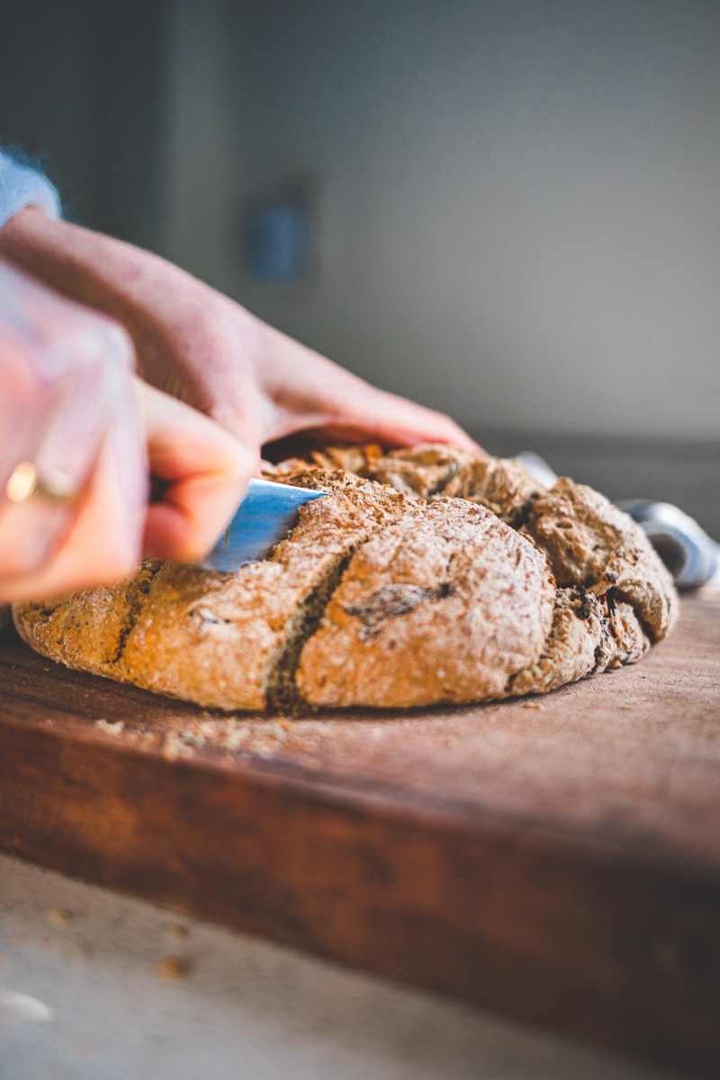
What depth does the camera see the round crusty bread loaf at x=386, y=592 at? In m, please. Looks like 0.357 meters.
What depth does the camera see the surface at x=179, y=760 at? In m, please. Looks like 0.312 meters.
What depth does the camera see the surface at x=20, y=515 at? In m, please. Looks like 0.262 meters.
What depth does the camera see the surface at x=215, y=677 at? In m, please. Looks like 0.350 meters.
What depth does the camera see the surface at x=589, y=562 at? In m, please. Looks like 0.413 meters.
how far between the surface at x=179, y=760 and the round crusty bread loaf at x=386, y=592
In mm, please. ~87 millimeters
